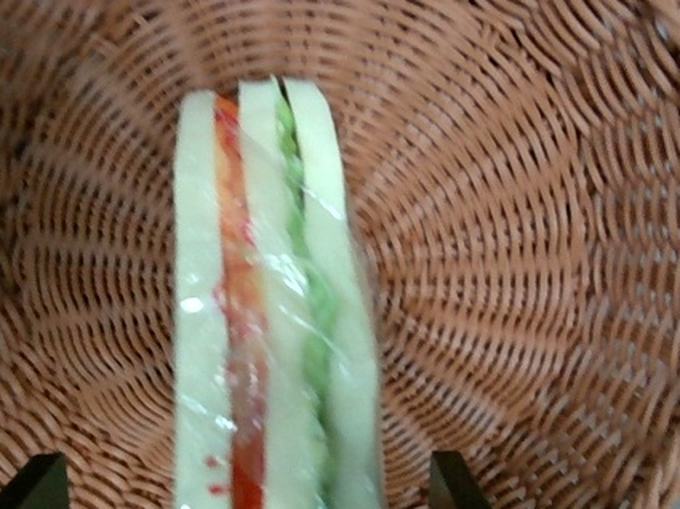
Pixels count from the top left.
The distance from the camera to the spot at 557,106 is 0.215 m.
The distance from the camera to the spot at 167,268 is 0.233 m.
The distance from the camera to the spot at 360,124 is 0.220 m.
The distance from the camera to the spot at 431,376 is 0.242 m.
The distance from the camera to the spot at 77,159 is 0.223 m.
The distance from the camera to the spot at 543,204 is 0.225 m.
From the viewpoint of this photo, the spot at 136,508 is 0.247 m away.
